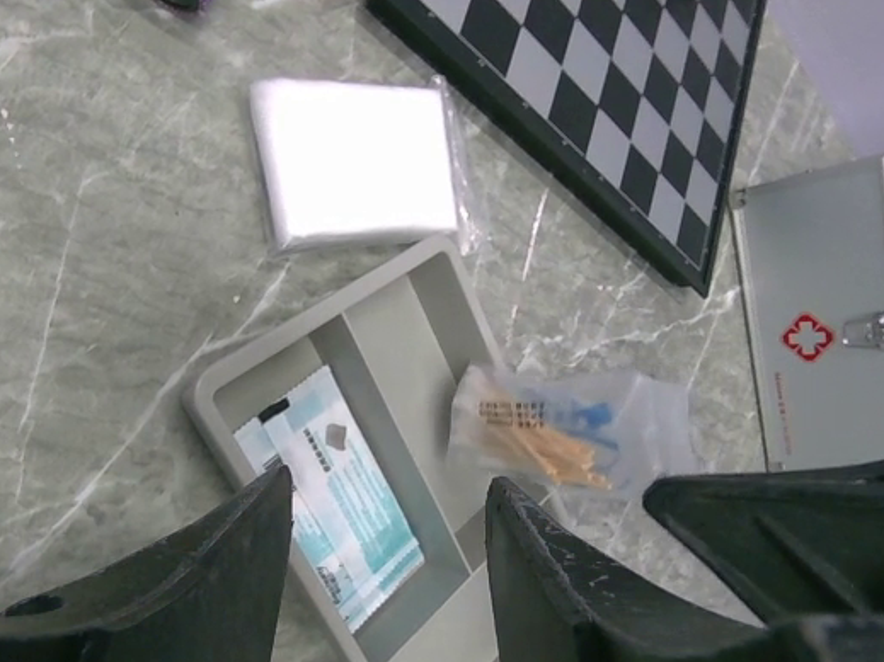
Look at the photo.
How far does the hand have to reach forward to get level with the grey insert tray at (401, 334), in meters? Digits only.
0.159

